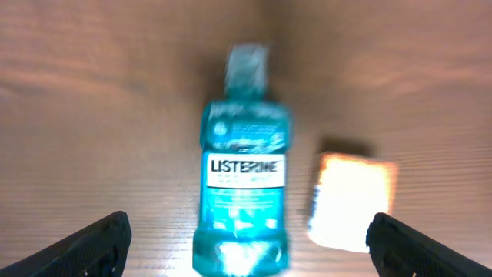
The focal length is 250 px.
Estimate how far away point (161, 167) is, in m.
0.214
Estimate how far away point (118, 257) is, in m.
0.088
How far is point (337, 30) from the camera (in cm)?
22.5
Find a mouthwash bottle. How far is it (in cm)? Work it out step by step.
Location: (240, 238)
Endpoints: (202, 159), (285, 160)
Size in the image = sqrt((285 - 202)^2 + (160 - 159)^2) = 83 px
True size ≈ 5.8 cm
Depth = focal length * true size / size in the image = 250 * 5.8 / 83 = 17.5 cm
